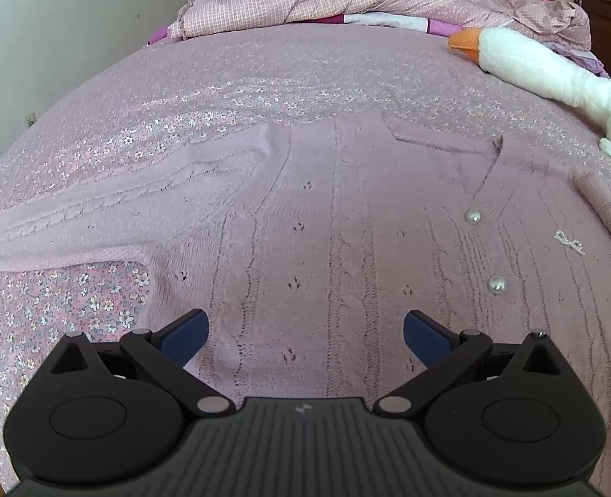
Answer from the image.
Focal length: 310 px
Prompt: checking depth order, the orange beak at (465, 44) or the pink knitted cardigan at (338, 229) nearer the camera? Answer in a sentence.
Response: The nearer one is the pink knitted cardigan.

Prompt: How far are the orange beak at (465, 44) and the surface at (423, 31) from each other? No need to be exact. Tell me briefly.
Response: About 393 millimetres, straight-line.

Prompt: How far from the camera would you say the surface at (78, 78) is? No need to be exact. Tell me briefly.
Response: Maybe 1353 millimetres.

Prompt: Report the point-to-point distance between the surface at (110, 165) and the surface at (278, 219). No need to be exact. Answer in a sentence.
Response: I'd say 246 millimetres.

Prompt: The surface at (259, 193) — depth? No need to be exact. Tell me briefly.
Response: Estimated at 261 millimetres.

Prompt: I want to know how far the surface at (266, 344) is from the camera. No need to be exact. Answer in a sentence.
Response: I'd say 181 millimetres.

Prompt: For the surface at (423, 31) and the surface at (110, 165), whose distance to the camera is larger? Tell me briefly.
Response: The surface at (423, 31), I'd say.

Prompt: Let me check the distance from the surface at (259, 193) to the pink knitted cardigan at (338, 229). No need to be exact. Answer in a sentence.
Response: The distance is about 79 millimetres.

